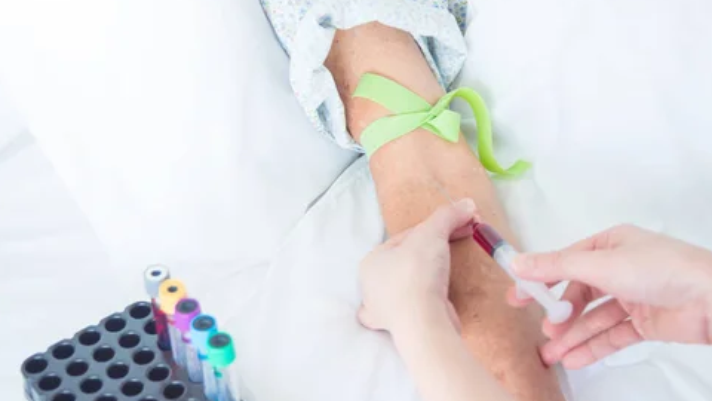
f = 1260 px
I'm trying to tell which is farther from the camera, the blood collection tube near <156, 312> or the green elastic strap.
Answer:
green elastic strap
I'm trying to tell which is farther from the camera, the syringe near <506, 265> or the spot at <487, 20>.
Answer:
spot at <487, 20>
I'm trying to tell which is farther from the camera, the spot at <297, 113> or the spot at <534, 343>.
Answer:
spot at <297, 113>
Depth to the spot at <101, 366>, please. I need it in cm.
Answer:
85.2
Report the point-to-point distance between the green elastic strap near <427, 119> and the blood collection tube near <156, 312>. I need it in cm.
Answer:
28.6
